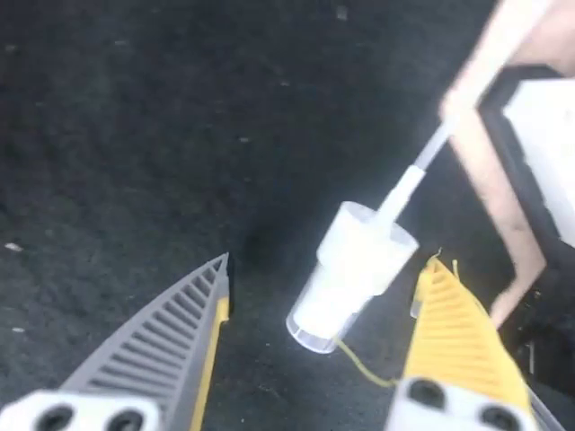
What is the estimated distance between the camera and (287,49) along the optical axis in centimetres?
11.7

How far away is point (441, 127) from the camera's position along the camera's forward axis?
0.397ft

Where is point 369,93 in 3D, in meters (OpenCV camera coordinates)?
(0.027, -0.034, 0.120)

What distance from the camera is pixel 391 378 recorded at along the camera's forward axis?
144 mm

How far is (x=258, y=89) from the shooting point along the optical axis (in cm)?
12.0

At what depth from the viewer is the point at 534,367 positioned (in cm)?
14.2

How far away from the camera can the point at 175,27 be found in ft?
0.377

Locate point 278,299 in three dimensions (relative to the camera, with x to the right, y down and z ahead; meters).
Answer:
(0.001, 0.030, 0.136)

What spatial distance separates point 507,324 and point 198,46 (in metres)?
0.134

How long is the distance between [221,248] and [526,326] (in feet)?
0.349

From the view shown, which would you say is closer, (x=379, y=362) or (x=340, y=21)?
(x=340, y=21)

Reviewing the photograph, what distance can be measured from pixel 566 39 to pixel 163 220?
5.07 inches

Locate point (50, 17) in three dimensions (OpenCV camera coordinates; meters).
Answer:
(-0.063, -0.054, 0.114)

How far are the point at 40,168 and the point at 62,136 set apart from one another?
0.013 metres

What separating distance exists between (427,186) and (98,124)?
0.101m

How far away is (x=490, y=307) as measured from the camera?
0.452 ft

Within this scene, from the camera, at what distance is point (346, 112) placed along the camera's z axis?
12.1 cm

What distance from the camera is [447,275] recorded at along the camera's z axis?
0.384 ft

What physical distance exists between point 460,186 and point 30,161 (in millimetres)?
132
